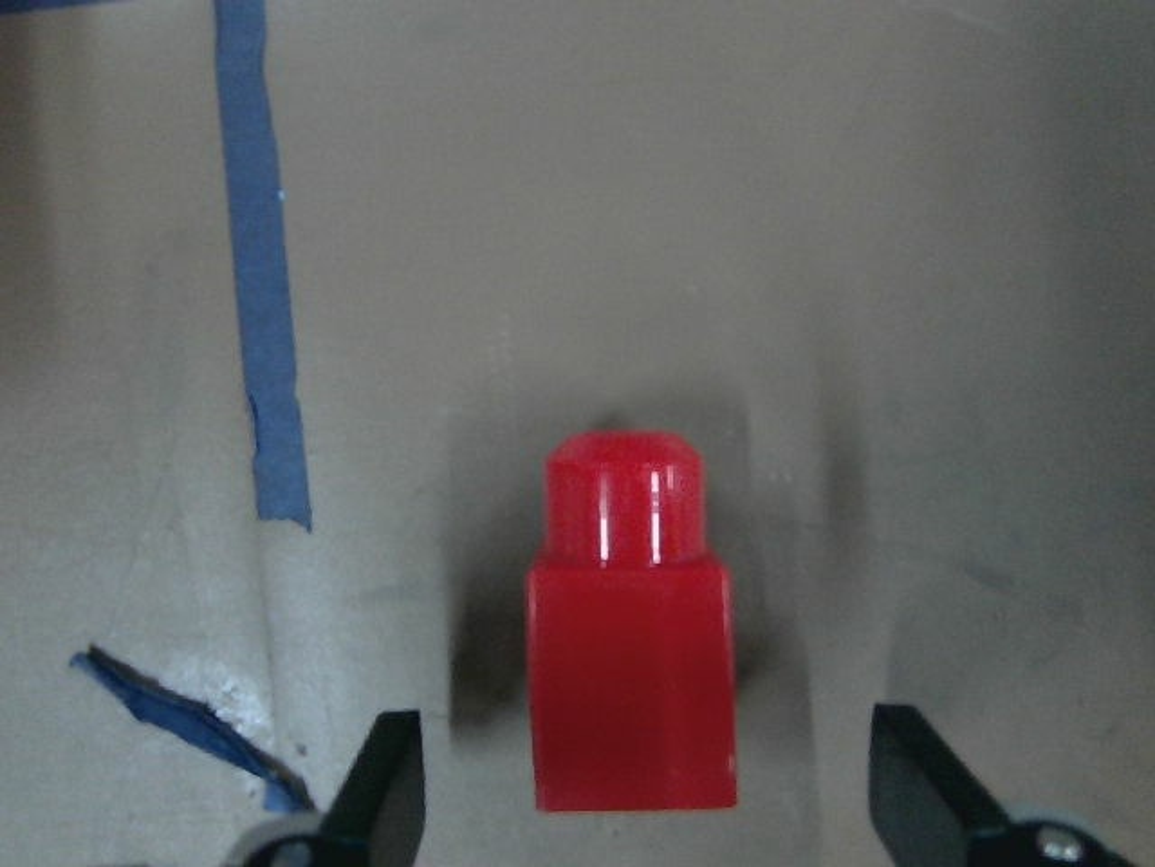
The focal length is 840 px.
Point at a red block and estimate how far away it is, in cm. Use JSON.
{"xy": [632, 642], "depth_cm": 12.7}
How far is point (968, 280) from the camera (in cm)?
15.4
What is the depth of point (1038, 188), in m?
0.153
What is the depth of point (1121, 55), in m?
0.151
